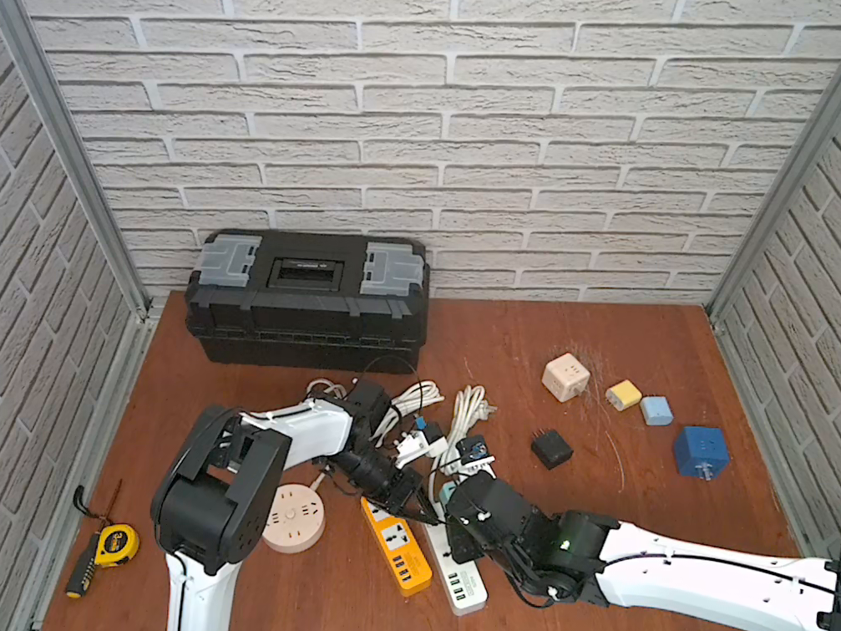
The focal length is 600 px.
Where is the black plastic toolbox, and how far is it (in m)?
(301, 302), 1.000 m
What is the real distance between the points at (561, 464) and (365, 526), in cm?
33.7
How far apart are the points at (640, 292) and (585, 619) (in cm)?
69.6
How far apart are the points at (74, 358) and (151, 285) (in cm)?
26.5
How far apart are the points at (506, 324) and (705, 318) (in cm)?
41.6
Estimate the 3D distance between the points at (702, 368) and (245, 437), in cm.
91.2
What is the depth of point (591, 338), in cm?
118.9
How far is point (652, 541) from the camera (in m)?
0.550
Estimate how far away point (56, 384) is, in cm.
97.7
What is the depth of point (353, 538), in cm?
92.1
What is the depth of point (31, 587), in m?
0.919
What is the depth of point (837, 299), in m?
0.934
